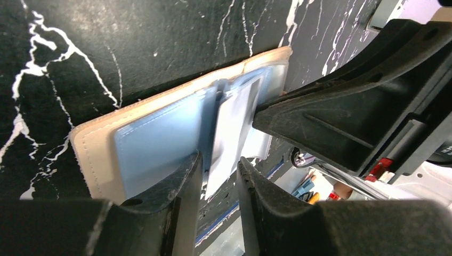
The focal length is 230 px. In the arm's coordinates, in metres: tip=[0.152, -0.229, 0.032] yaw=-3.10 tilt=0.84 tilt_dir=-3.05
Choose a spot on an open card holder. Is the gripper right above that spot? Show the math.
Open card holder: pixel (152, 144)
Where the gripper would land: (215, 155)
Gap right in the picture ≈ -0.034 m
Gap up in the picture ≈ 0.034 m
Picture right, in the arm's axes = (cos(yaw), sin(yaw)) = (cos(-3.10), sin(-3.10)) = (-0.999, -0.042)
Picture up, in the arm's axes = (-sin(yaw), cos(yaw)) = (0.042, -0.999)
Move = gap right × picture right + gap up × picture up = -0.034 × (-0.999, -0.042) + 0.034 × (0.042, -0.999) = (0.035, -0.033) m
Goal = tip + move = (0.152, -0.229) + (0.035, -0.033) = (0.187, -0.262) m
Distance to move = √(0.035² + (-0.033)²) = 0.048 m
Lined up (within 0.02 m)? 0.048 ≥ 0.02, so no
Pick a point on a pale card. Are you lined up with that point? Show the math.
Pale card: pixel (234, 114)
Where the gripper would land: (215, 155)
Gap right in the picture ≈ 0.020 m
Gap up in the picture ≈ 0.021 m
Picture right, in the arm's axes = (cos(yaw), sin(yaw)) = (cos(-3.10), sin(-3.10)) = (-0.999, -0.042)
Picture up, in the arm's axes = (-sin(yaw), cos(yaw)) = (0.042, -0.999)
Move = gap right × picture right + gap up × picture up = 0.020 × (-0.999, -0.042) + 0.021 × (0.042, -0.999) = (-0.019, -0.022) m
Goal = tip + move = (0.152, -0.229) + (-0.019, -0.022) = (0.133, -0.251) m
Distance to move = √((-0.019)² + (-0.022)²) = 0.029 m
Lined up (within 0.02 m)? 0.029 ≥ 0.02, so no
